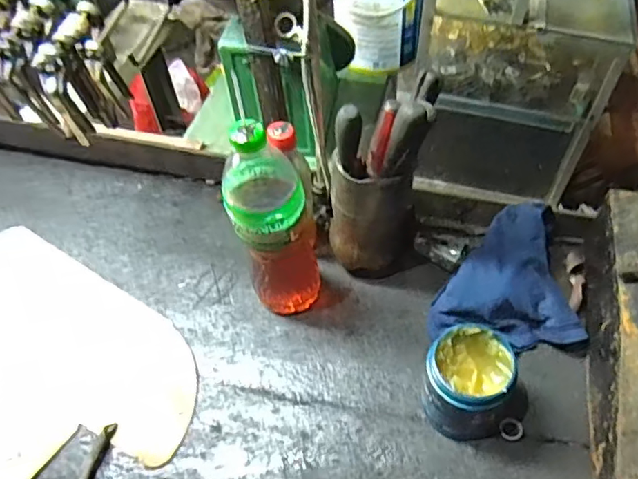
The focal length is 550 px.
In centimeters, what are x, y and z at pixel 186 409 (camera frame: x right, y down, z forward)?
(-14.4, 19.1, 63.6)

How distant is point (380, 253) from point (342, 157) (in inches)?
5.96

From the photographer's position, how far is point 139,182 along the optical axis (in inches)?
34.12

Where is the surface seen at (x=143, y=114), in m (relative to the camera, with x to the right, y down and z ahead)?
(-0.434, -0.314, 1.509)

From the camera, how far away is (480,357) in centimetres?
57.2

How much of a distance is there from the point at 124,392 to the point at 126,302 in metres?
0.125

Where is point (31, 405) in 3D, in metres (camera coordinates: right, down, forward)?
(-0.308, 0.182, 0.645)

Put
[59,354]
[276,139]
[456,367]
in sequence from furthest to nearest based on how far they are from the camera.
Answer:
[59,354]
[276,139]
[456,367]

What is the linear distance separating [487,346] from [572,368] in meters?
0.140

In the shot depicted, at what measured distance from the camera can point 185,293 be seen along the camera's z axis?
28.92 inches

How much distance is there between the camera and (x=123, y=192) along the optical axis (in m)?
0.856

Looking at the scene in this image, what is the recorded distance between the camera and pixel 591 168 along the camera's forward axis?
32.68 inches

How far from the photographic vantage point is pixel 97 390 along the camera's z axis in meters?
0.655

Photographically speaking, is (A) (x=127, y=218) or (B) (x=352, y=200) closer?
(B) (x=352, y=200)

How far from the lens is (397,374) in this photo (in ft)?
2.103

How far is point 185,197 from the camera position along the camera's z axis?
2.741 ft

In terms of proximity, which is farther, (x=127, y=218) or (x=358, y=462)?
(x=127, y=218)

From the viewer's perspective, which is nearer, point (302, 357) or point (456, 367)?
point (456, 367)

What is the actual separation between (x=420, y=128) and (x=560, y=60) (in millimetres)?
293

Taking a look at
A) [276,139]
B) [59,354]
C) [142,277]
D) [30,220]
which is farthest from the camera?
[30,220]

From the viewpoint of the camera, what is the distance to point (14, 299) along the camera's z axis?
29.32 inches

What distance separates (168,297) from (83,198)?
0.231 metres

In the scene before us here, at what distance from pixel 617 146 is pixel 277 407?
0.661 meters
